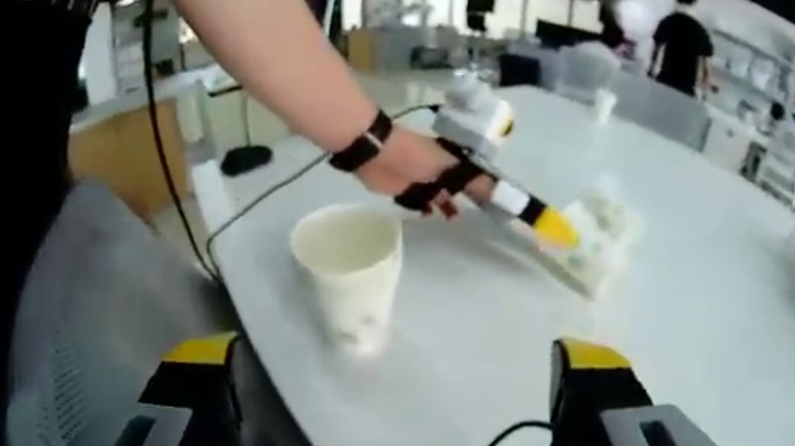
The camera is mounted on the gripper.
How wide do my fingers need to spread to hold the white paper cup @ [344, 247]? 54 millimetres
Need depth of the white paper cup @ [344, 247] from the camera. 236 millimetres
